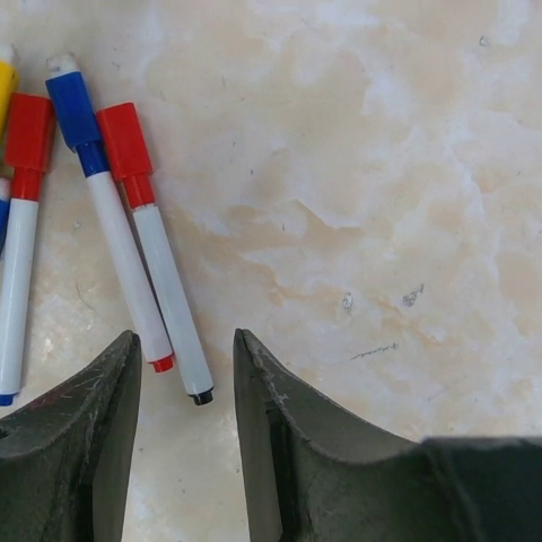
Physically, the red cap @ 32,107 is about three centimetres in length.
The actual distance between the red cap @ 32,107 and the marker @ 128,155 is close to three centimetres.
